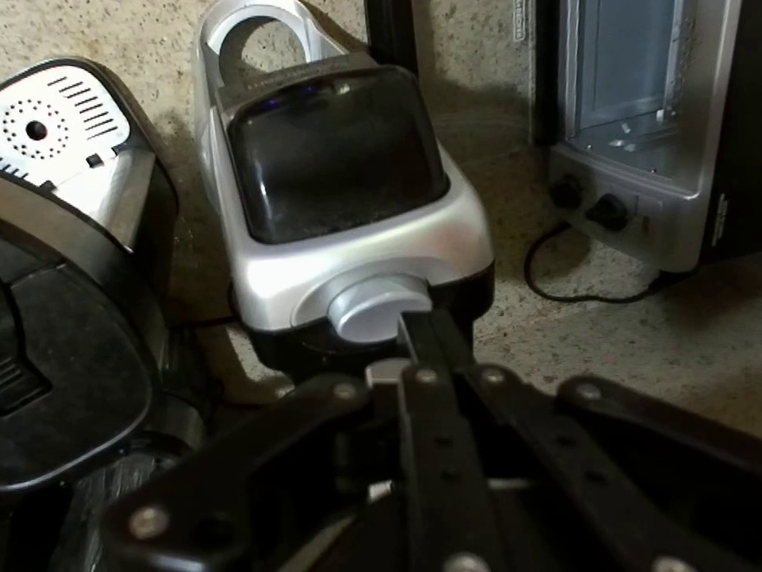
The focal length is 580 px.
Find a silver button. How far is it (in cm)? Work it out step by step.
Position in the image: (381, 308)
Edges: (332, 325), (427, 293)
Size in the image = √((427 - 332)² + (325 - 293)²) = 100 px
Physical size ≈ 3.8 cm
Depth = focal length · physical size / size in the image = 580 · 3.8 / 100 = 22.0 cm
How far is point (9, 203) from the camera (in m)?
0.309
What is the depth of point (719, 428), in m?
0.109
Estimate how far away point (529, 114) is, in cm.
64.4
